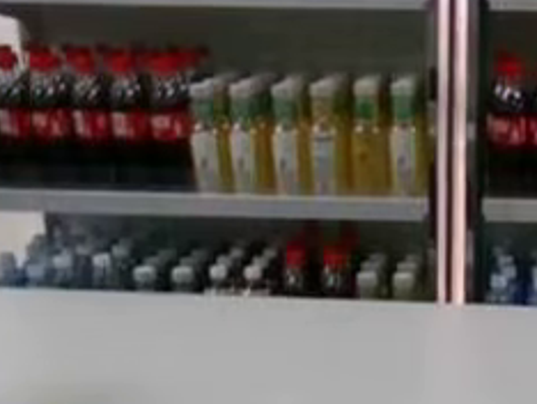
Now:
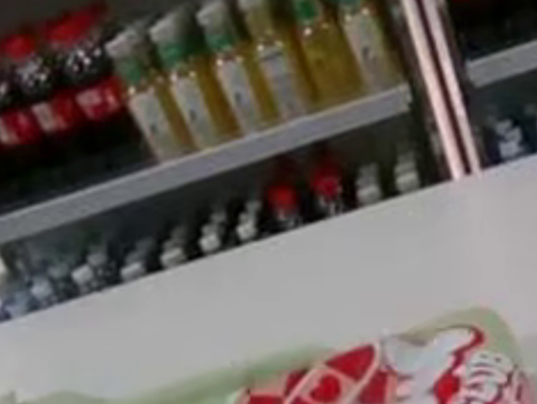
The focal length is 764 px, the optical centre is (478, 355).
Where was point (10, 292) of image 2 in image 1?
[37, 253]
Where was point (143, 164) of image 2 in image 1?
[186, 188]
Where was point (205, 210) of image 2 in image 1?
[228, 242]
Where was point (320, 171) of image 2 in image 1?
[335, 244]
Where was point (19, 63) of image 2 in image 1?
[116, 75]
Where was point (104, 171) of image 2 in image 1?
[152, 183]
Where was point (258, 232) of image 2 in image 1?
[262, 278]
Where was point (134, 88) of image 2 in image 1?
[200, 125]
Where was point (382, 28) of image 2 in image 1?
[420, 147]
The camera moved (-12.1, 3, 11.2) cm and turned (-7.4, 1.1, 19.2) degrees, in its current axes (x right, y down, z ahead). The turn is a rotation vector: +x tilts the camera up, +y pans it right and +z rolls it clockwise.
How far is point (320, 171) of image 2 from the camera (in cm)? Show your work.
In image 1: (335, 244)
Lens distortion: small
With the camera's turn undone = (335, 244) rotated by (7.4, -1.1, -19.2) degrees = (270, 200)
Disparity in x = 270 − 320 = -50 px
Pixels from centre = 270 − 478 = -208 px
Depth = (focal length × move right − pixels from centre × move ahead) / disparity = (764 × (-12.1) − (-208) × 11.2) / (-50) = (-9244.4 − (-2329.6)) / (-50) = -6914.8 / (-50) = 138.3 cm
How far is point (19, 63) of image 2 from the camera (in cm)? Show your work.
In image 1: (116, 75)
Lens distortion: too large to triangulate
Depth by eye ≈ 117.8 cm
